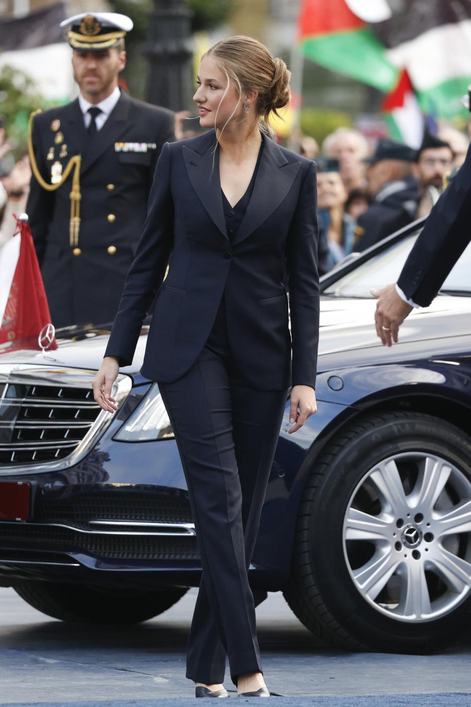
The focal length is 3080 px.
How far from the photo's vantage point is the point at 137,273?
845 cm

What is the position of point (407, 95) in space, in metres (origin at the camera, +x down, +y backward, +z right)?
(-2.63, -31.37, 1.75)

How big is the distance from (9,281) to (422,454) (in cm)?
223

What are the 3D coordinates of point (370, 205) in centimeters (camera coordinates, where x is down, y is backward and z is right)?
(-112, -2342, 103)

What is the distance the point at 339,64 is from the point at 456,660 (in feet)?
67.7

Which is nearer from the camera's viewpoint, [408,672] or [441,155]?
[408,672]

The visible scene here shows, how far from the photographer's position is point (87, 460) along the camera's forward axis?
9.99m

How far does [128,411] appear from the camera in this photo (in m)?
10.0

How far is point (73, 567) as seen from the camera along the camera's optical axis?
1003cm

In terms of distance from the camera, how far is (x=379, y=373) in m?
10.4

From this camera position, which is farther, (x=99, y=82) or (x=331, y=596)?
(x=99, y=82)

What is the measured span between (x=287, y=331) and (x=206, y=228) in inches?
17.4

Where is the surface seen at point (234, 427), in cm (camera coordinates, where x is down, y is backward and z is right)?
(20, -833, 0)

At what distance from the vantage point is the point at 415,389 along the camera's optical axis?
10.5 metres

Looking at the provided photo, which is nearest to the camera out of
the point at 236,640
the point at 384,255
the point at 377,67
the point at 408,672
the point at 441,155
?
the point at 236,640

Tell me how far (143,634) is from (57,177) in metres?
3.00

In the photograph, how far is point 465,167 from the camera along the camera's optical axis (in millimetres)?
8039

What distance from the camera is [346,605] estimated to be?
1019 centimetres

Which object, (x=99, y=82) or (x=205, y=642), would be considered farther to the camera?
(x=99, y=82)

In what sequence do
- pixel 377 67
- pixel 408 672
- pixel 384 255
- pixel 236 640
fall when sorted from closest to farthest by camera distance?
pixel 236 640, pixel 408 672, pixel 384 255, pixel 377 67

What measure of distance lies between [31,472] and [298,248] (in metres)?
2.04

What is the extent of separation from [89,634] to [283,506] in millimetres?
1930

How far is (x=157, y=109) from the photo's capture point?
46.8 ft
